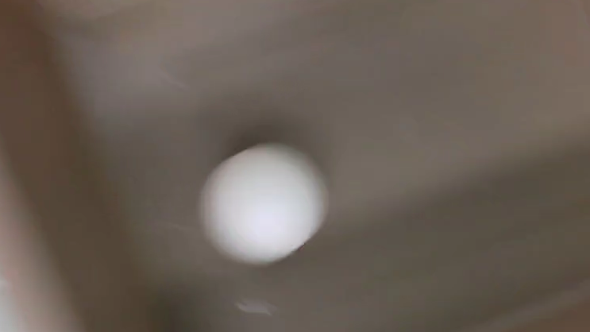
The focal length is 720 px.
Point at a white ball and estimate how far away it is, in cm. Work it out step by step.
Position in the image: (263, 192)
Endpoints: (206, 232), (320, 175)
Size in the image = sqrt((320 - 206)^2 + (232 - 175)^2) = 127 px
Real size: about 4.9 cm
Depth = focal length * real size / size in the image = 720 * 4.9 / 127 = 27.8 cm
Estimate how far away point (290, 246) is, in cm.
26.0
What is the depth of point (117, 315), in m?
0.224
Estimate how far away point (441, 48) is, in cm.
28.8
